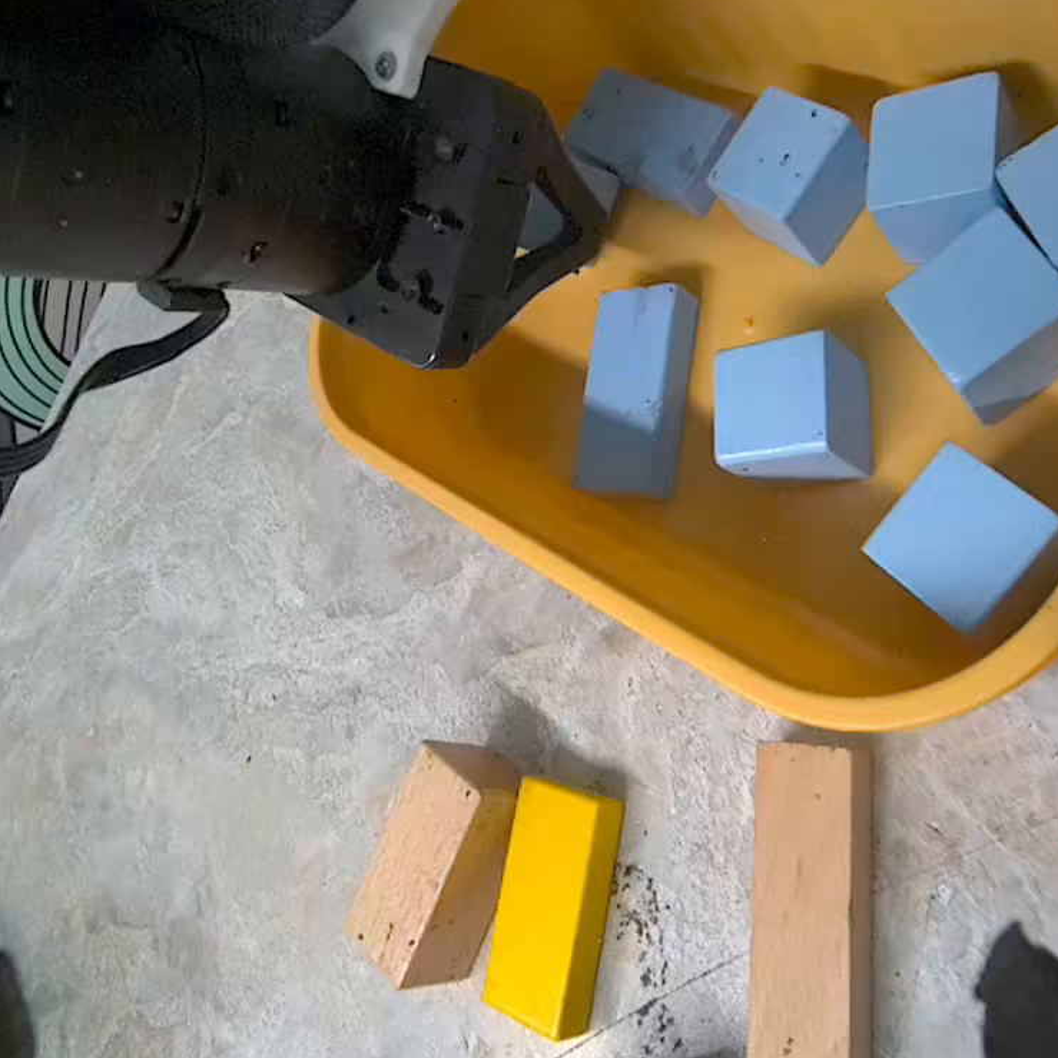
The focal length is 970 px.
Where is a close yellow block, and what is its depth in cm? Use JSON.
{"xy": [566, 825], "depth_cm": 27.0}
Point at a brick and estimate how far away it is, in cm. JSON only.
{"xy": [423, 908], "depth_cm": 27.6}
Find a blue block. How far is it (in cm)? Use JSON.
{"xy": [967, 531], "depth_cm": 20.7}
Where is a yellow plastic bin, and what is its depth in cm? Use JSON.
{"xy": [852, 2], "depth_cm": 25.2}
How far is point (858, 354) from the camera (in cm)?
26.2
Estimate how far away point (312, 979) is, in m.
0.329
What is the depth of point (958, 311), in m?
0.219
